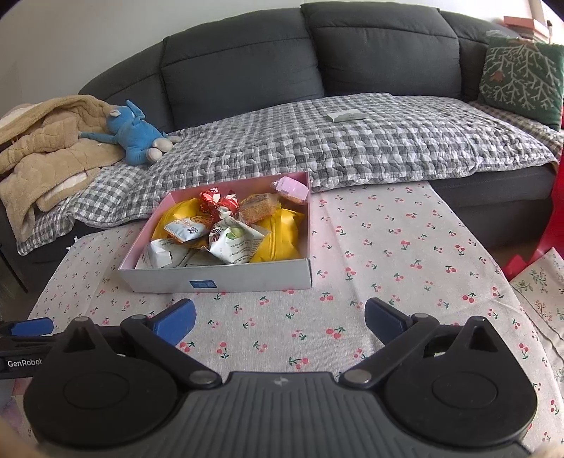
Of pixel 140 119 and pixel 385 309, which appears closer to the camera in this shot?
pixel 385 309

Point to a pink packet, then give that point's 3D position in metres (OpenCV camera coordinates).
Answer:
[292, 186], at (0.016, -0.067, 0.328)

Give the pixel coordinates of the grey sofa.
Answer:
[246,63]

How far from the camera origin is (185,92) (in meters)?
0.789

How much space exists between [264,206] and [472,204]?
44.5 cm

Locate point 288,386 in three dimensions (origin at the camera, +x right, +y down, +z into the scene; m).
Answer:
(0.002, 0.034, 0.054)

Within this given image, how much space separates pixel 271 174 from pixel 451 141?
0.351 metres

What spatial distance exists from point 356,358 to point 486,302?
158 millimetres

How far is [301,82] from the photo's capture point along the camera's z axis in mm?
776

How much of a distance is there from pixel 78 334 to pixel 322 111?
27.09 inches

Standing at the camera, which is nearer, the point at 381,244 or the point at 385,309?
the point at 385,309

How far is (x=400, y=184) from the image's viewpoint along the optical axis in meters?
0.413

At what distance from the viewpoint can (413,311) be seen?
22.9 cm

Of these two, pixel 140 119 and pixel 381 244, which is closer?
pixel 381 244

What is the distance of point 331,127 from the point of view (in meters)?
0.466

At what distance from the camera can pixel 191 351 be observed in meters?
0.241

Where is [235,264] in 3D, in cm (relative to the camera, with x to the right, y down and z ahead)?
(-4.5, 2.5, 26.7)

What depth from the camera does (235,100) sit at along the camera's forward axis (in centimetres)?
79.3

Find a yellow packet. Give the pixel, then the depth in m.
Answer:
[282,232], 0.300 m

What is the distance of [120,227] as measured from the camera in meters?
0.489
